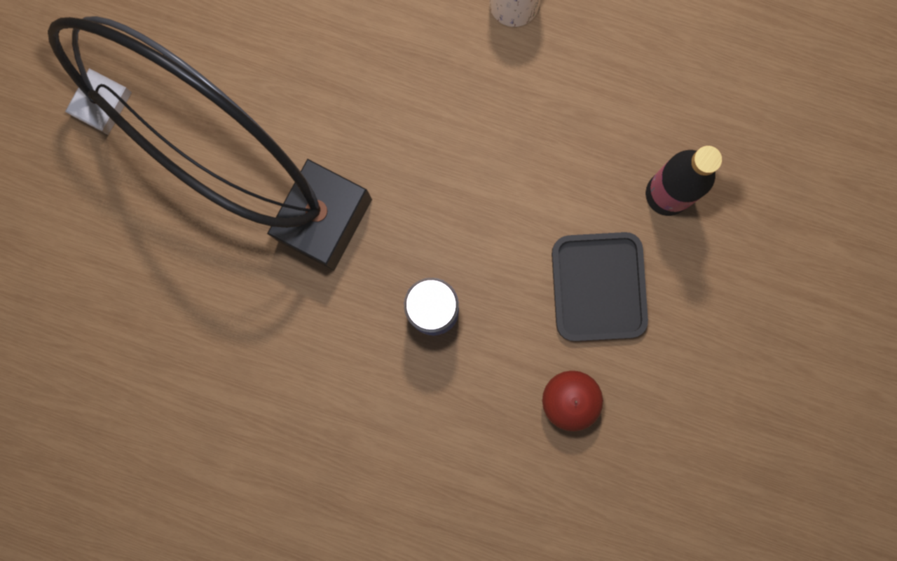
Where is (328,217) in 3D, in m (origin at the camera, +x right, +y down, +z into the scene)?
(-0.150, -0.078, 1.330)

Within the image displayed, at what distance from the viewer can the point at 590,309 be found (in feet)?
4.587

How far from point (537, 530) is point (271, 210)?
54.4 centimetres

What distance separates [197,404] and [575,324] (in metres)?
0.505

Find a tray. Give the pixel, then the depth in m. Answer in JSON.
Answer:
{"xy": [599, 286], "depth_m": 1.400}

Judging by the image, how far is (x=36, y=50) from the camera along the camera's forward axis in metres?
1.440

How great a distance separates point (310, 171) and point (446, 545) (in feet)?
1.672

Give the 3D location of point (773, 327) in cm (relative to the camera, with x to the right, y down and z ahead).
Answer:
(42.4, 6.2, 139.6)

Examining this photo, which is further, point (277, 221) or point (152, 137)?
point (152, 137)

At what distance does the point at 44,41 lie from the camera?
4.726ft

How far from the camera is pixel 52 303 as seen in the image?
4.628 feet

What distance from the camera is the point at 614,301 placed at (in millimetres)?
1399

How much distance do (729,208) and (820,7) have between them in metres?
0.300

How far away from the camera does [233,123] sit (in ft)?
4.685

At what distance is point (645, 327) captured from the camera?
1.383 m

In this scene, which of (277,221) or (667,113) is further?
(667,113)

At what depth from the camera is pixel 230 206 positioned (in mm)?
1183

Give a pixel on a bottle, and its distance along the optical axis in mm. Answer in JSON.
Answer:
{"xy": [683, 180], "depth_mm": 1244}
